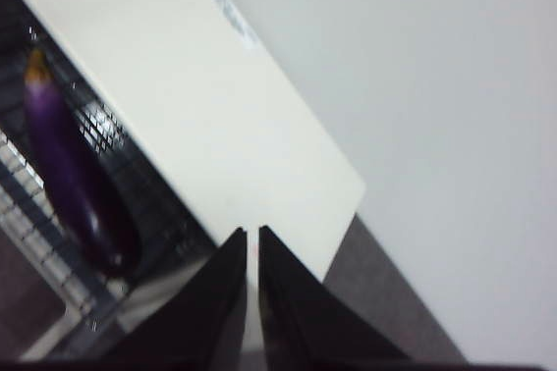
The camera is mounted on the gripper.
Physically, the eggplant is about 17.2 cm in length.
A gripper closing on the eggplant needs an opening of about 4.4 cm.
